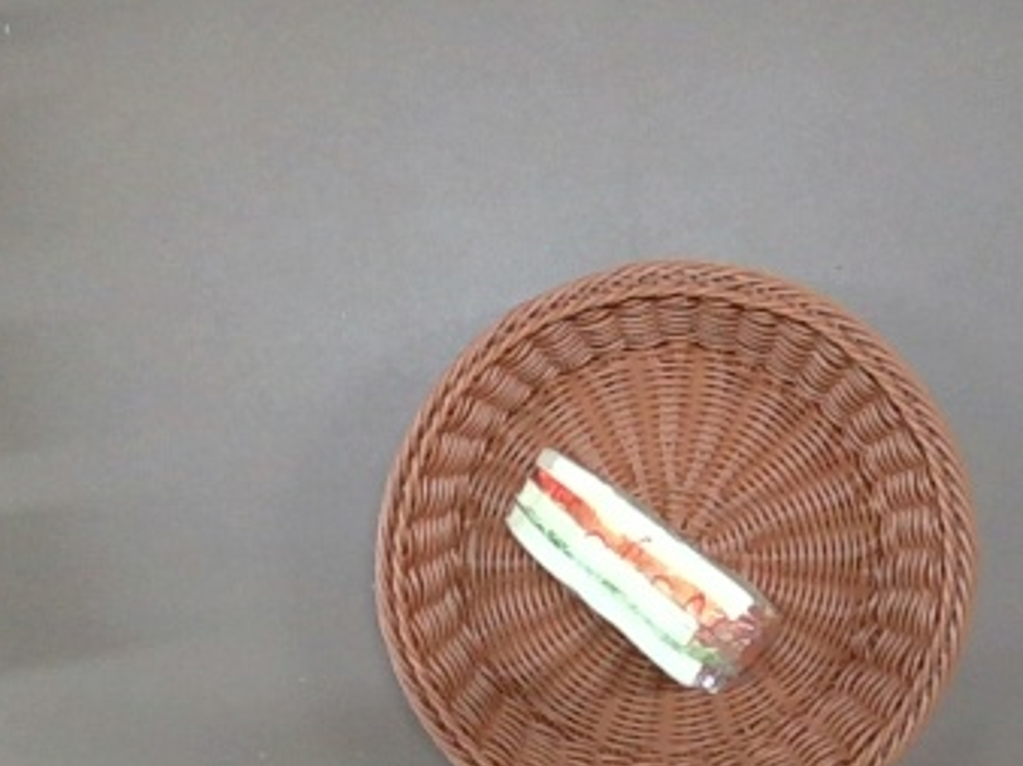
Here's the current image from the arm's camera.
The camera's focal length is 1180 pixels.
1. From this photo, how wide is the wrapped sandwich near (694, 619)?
~5.0 cm.
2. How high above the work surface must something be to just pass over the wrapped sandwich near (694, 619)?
~11.9 cm.
